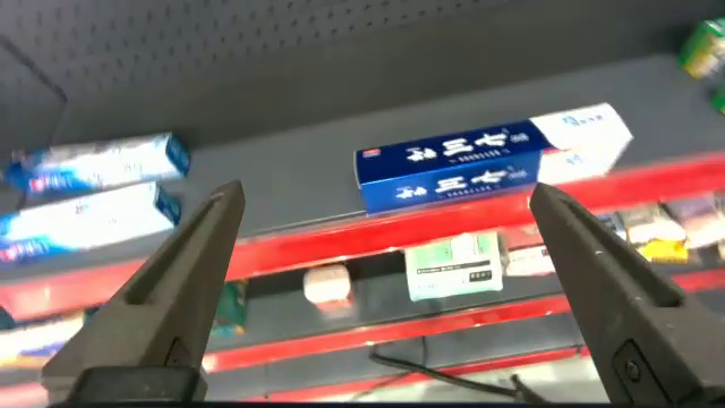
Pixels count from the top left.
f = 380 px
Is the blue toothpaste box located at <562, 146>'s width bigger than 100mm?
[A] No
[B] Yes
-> [A]
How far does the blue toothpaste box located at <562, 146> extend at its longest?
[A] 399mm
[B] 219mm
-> [B]
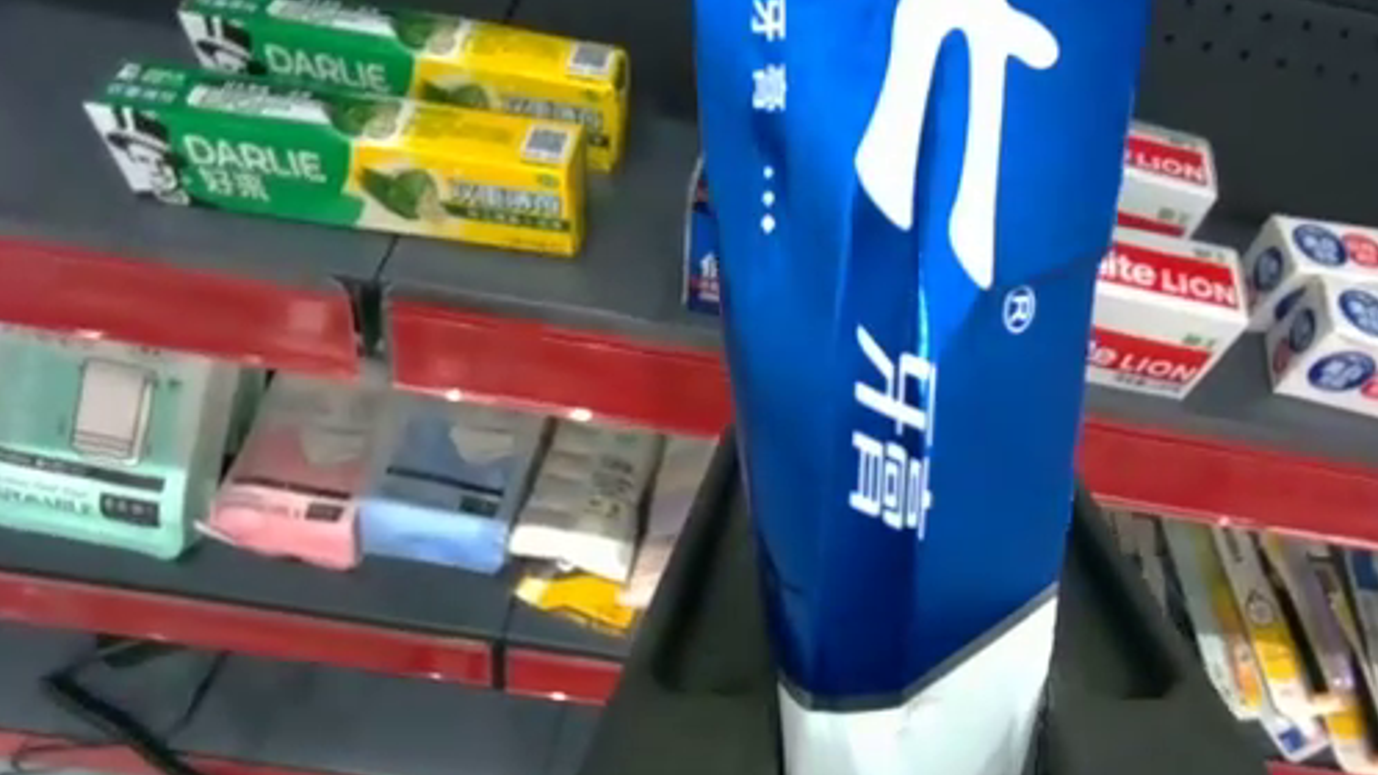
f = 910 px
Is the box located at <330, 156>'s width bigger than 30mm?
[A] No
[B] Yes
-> [B]
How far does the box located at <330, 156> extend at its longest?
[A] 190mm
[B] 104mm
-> [A]
